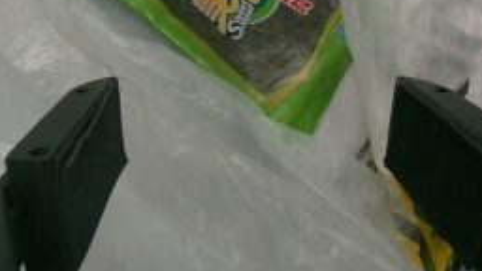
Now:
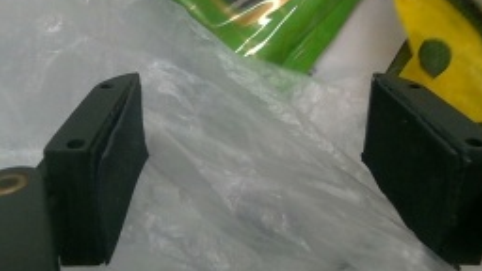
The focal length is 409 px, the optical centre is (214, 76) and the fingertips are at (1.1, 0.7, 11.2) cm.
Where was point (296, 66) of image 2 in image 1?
[303, 130]
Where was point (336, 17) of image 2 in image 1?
[329, 91]
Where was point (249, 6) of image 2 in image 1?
[271, 90]
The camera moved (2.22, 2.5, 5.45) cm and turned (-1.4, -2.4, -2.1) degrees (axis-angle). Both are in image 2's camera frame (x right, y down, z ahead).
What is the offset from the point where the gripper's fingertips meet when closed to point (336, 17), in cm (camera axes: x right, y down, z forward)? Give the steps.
Match in image 1: (329, 91)
Lens distortion: small
Corrected for the turn = (329, 91) rotated by (1.4, 2.4, 2.1) degrees = (347, 86)
Disparity in y = 86 - 17 = 69 px
Pixels from centre = 86 - 76 = 10 px
Depth = (focal length * move down - pixels from centre * move ahead) / disparity = (409 * 2.5 - 10 * 5.45) / 69 = (1022.5 - 54.5) / 69 = 968 / 69 = 14.0 cm
Right of the camera = (x - centre x) * depth / focal length = (336 - 214) * 14.0 / 409 = 4.2 cm
Down from the camera = (y - centre y) * depth / focal length = (17 - 76) * 14.0 / 409 = -2.0 cm
Offset = (right, down, depth) - fingertips = (4.2, -2.0, 14.0) - (1.1, 0.7, 11.2) = (3.1, -2.7, 2.8) cm
Would closing now pinch that exact spot? no
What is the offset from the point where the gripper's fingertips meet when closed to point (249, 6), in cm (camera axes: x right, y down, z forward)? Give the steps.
Match in image 1: (271, 90)
Lens distortion: small
Corrected for the turn = (271, 90) rotated by (1.4, 2.4, 2.1) degrees = (288, 82)
Disparity in y = 82 - 6 = 76 px
Pixels from centre = 82 - 76 = 6 px
Depth = (focal length * move down - pixels from centre * move ahead) / disparity = (409 * 2.5 - 6 * 5.45) / 76 = (1022.5 - 32.7) / 76 = 989.8 / 76 = 13.0 cm
Right of the camera = (x - centre x) * depth / focal length = (249 - 214) * 13.0 / 409 = 1.1 cm
Down from the camera = (y - centre y) * depth / focal length = (6 - 76) * 13.0 / 409 = -2.2 cm
Offset = (right, down, depth) - fingertips = (1.1, -2.2, 13.0) - (1.1, 0.7, 11.2) = (0.0, -2.9, 1.8) cm
Would closing now pinch that exact spot? no
